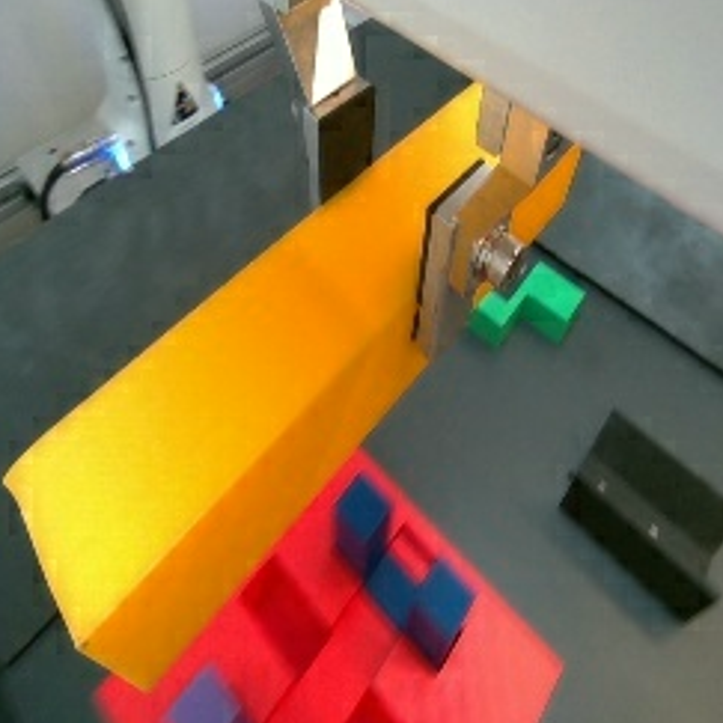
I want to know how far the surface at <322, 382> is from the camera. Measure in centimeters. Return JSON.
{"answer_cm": 12.5}
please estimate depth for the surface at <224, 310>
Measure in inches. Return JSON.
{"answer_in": 5.2}
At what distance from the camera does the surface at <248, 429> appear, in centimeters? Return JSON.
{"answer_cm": 11.7}
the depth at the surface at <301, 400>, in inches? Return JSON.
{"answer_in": 4.8}
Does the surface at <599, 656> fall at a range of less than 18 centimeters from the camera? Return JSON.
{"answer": false}
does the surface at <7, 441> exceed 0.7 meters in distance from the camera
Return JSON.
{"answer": false}
